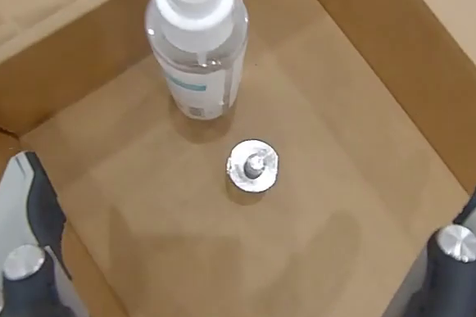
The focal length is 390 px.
Input: Compute the norm of the vector from the spray bottle at (194,38) to the small metal disc at (252,166). Measure in centimetres.
Output: Approximately 7.5 cm.
Input: How wide does the small metal disc measure (centimetres)?
Output: Approximately 2.5 cm.
Input: please estimate depth for the spray bottle
Measure in centimetres.
Output: Approximately 13.3 cm.
